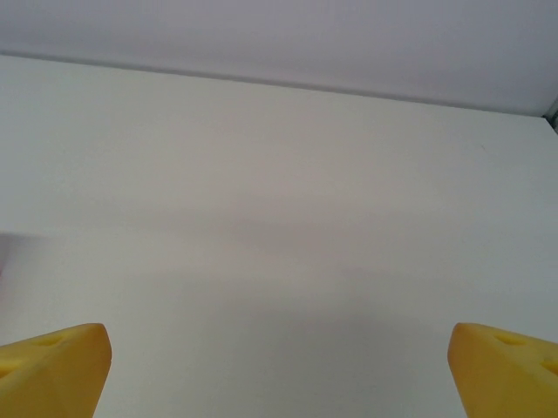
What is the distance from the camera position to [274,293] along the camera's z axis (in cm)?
23.1

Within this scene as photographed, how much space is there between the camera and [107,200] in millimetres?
278

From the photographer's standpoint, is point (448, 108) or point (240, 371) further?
point (448, 108)

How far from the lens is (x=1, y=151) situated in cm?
31.3

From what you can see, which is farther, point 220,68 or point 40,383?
point 220,68

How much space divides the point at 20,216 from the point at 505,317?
1.192 ft

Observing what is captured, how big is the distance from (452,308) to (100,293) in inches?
9.32

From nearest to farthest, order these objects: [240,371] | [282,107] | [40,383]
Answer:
[40,383] → [240,371] → [282,107]

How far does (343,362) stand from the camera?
0.202 metres

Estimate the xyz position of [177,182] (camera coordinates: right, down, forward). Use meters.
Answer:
(-0.090, -0.023, 0.298)

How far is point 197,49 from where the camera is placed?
1.560ft

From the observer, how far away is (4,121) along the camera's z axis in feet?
1.131

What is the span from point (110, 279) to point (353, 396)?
6.73 inches

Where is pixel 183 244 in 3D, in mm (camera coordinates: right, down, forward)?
(-72, 27, 254)

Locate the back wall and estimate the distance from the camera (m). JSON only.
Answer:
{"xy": [279, 36], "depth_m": 0.448}

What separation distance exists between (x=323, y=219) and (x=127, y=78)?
326 mm

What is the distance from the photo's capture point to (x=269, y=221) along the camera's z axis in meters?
0.275

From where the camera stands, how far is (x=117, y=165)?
1.012 ft
